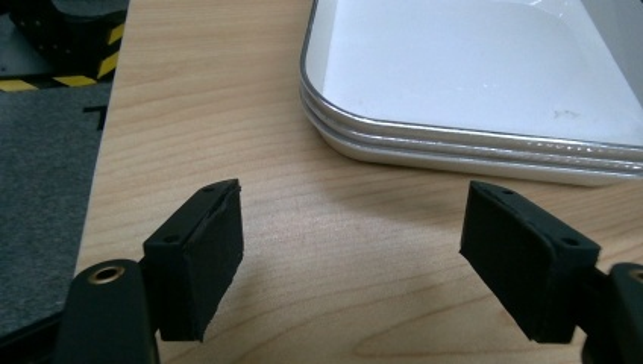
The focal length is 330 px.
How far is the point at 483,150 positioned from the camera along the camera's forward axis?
0.363 feet

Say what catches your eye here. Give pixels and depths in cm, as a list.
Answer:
- stacked white trays (472, 84): 15.7 cm

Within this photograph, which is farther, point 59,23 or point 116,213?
point 59,23

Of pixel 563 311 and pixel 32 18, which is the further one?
pixel 32 18

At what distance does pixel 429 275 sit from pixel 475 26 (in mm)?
143

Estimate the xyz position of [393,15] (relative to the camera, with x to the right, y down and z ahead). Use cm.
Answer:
(4.0, -9.3, 18.3)

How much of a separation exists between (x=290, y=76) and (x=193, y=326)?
0.416ft

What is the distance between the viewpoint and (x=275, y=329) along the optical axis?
104 millimetres

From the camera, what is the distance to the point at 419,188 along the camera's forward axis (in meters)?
0.132

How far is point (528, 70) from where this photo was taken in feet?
0.534

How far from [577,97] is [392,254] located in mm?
121

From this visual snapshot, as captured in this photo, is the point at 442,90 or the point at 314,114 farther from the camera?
the point at 442,90

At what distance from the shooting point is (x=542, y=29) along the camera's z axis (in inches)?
7.11

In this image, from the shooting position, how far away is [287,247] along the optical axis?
11.8cm

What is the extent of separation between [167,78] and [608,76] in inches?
8.37

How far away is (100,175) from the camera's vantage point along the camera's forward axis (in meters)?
0.130

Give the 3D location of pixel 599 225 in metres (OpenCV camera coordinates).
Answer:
(0.108, 0.017, 0.127)

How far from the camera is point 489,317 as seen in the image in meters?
0.108
